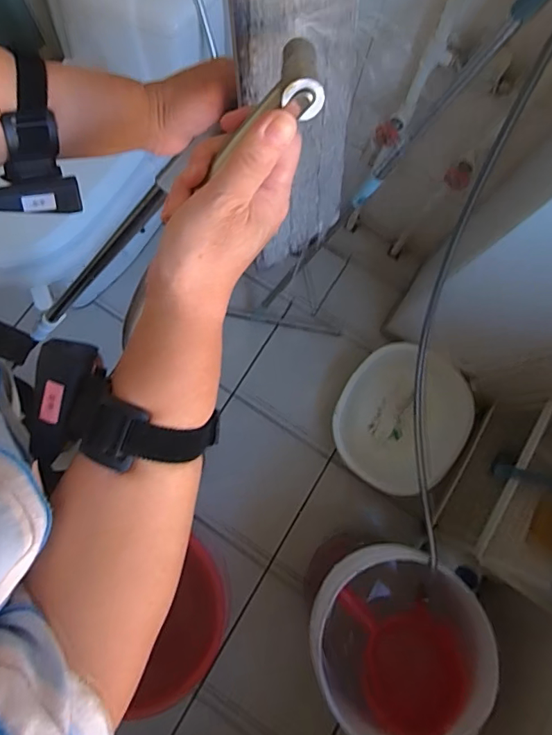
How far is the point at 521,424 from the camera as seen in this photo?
120.5 centimetres

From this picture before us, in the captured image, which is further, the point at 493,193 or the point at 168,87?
the point at 493,193

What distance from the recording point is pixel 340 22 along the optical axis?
0.319 meters

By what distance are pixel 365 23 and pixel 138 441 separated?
84.2cm

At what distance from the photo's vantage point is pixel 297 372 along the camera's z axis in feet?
4.469

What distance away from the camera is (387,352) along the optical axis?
4.258ft

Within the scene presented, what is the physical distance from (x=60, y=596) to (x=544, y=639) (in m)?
1.212

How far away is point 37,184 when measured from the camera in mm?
349

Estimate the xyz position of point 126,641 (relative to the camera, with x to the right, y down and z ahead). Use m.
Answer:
(-0.078, 0.135, 0.267)

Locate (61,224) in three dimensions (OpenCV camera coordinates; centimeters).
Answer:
(-40.9, -27.7, 86.6)

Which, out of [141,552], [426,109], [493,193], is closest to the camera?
[141,552]

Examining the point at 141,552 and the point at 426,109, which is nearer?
the point at 141,552

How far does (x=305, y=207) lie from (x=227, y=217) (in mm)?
222

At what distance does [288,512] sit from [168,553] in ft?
3.544

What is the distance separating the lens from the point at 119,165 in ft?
2.738

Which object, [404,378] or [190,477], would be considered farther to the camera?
[404,378]

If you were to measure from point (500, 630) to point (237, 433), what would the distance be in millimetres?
752

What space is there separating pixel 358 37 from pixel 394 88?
4.74 inches

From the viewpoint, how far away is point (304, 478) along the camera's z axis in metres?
1.373

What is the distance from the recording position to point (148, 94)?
0.351 meters

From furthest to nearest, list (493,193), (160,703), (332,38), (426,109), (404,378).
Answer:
(404,378)
(160,703)
(493,193)
(426,109)
(332,38)

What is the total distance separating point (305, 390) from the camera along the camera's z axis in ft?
4.447

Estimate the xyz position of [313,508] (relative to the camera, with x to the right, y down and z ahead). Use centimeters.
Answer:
(10.0, 38.2, 147.5)
